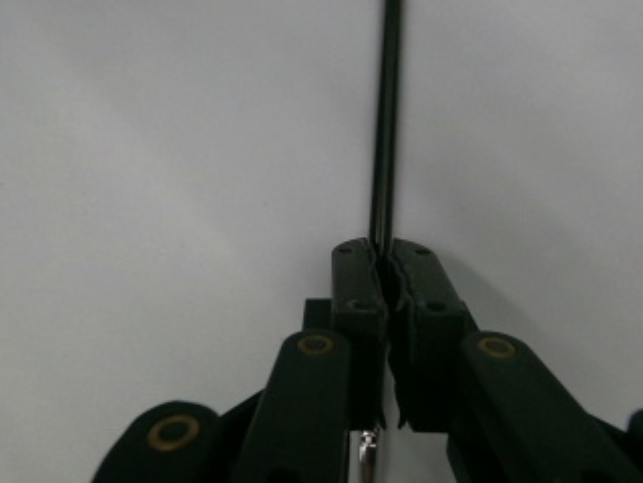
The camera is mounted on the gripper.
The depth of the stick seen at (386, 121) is 0.113m.
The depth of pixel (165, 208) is 0.116m.
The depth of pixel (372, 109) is 0.114m.
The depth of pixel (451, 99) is 0.113m.
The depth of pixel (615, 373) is 0.102m.
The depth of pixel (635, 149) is 0.107m.
